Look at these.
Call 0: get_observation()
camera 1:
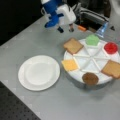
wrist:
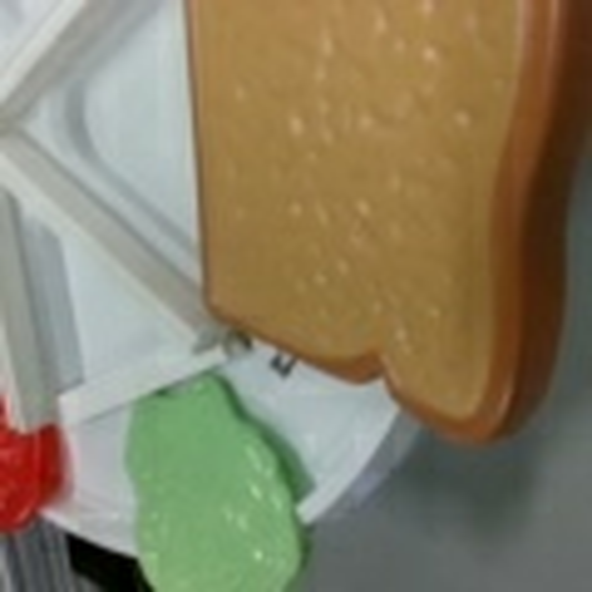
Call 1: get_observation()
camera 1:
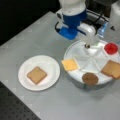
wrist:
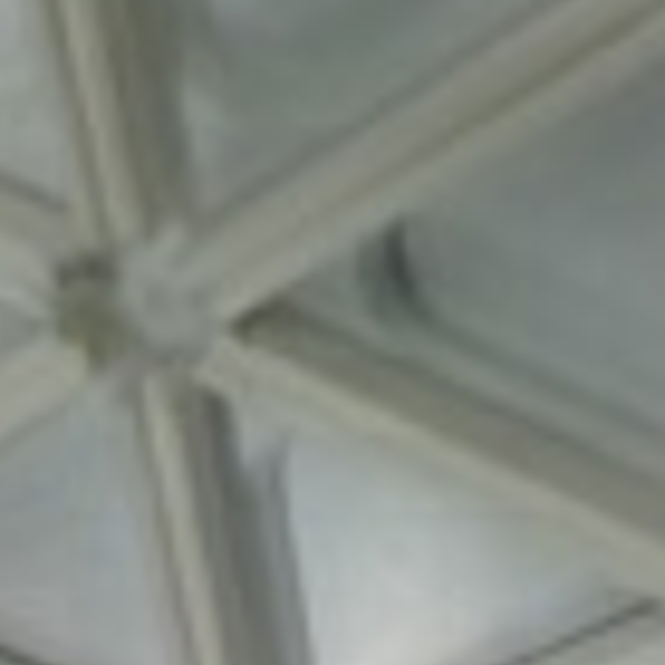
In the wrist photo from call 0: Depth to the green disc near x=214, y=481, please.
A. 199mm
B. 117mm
A.
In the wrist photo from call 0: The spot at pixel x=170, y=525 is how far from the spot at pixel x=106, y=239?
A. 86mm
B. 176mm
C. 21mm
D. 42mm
A.
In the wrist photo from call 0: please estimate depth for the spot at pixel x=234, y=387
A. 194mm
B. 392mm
A.
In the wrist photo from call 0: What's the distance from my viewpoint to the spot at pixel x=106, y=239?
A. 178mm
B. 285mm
A.
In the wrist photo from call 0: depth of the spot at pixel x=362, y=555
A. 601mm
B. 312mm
B.
